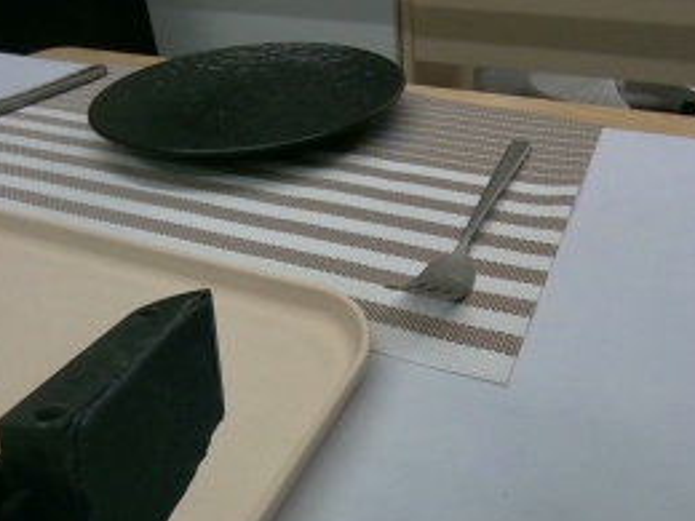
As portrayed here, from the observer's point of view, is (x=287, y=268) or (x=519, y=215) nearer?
(x=287, y=268)

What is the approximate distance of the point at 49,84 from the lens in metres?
0.52

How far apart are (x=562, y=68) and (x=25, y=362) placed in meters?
1.39

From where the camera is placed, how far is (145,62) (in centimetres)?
61.8

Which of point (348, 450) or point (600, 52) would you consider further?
point (600, 52)

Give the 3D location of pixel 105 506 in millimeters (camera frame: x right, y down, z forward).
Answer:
(-27, 27, 67)

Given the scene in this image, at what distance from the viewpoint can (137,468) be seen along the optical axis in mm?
73

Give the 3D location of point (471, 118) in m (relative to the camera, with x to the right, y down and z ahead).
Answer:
(0.087, -0.098, 0.396)

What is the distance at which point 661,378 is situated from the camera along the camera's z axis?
0.19m

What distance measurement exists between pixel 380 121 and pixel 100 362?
350 millimetres

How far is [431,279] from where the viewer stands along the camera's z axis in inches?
9.88

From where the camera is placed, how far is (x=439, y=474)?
0.17 meters

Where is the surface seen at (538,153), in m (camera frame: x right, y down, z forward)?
(0.117, -0.065, 0.344)

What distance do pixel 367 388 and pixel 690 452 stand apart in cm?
10.8

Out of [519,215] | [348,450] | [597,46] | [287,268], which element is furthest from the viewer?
[597,46]

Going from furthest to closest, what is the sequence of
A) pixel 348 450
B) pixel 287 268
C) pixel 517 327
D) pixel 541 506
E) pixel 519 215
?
pixel 519 215
pixel 287 268
pixel 517 327
pixel 348 450
pixel 541 506

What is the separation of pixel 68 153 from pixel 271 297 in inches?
8.84

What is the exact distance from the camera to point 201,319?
9.1cm

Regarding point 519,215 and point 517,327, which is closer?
point 517,327

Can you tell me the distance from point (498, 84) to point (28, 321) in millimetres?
2009

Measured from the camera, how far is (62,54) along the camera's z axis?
2.172 ft

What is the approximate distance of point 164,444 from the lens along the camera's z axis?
0.260 feet

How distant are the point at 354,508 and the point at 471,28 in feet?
4.64
